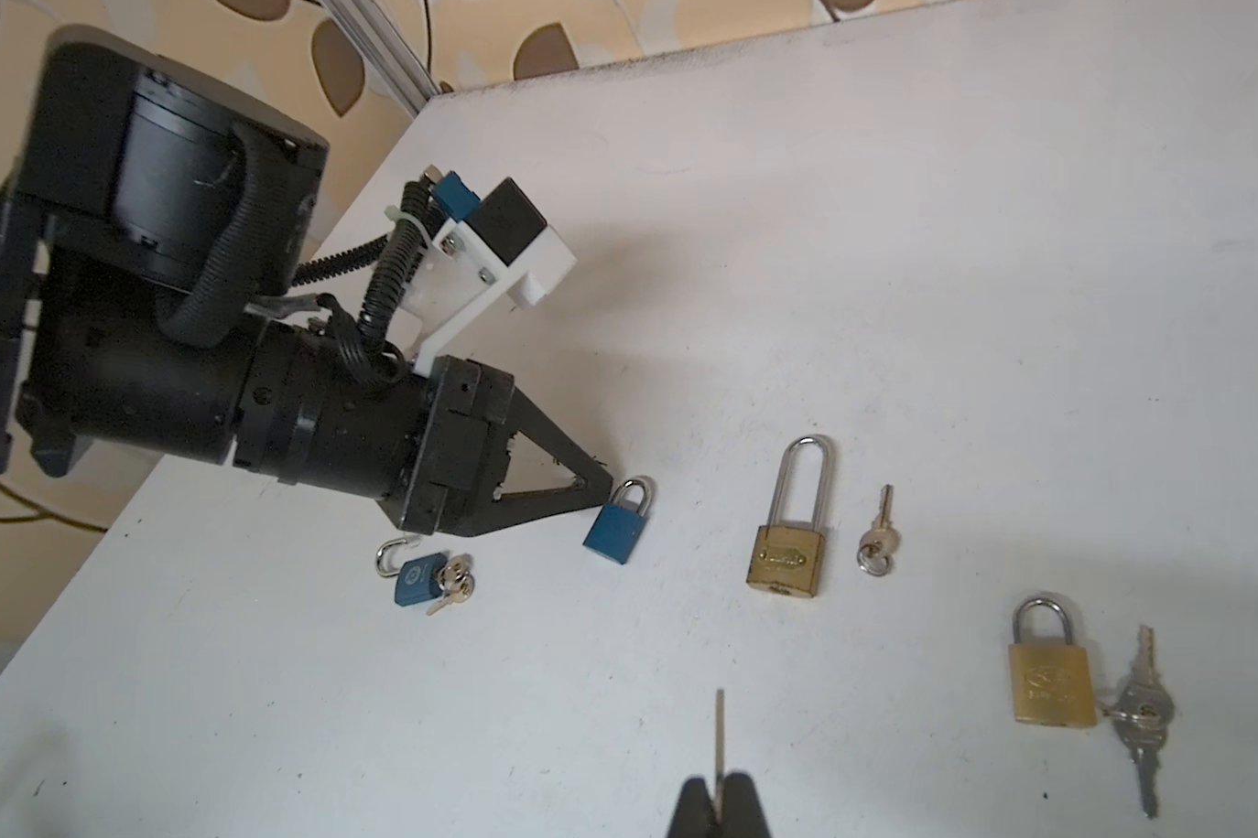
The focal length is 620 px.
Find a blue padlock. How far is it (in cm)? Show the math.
Pixel: (615, 531)
Endpoints: (603, 555), (643, 478)
Size in the image = √((643 - 603)² + (555 - 478)²) = 87 px
True size ≈ 4.5 cm
Distance = focal length × true size / size in the image = 620 × 4.5 / 87 = 32.1 cm
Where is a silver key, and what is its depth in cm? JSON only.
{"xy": [1140, 714], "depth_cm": 20.3}
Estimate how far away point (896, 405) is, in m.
0.296
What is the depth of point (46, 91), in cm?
16.5
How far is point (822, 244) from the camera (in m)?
0.365
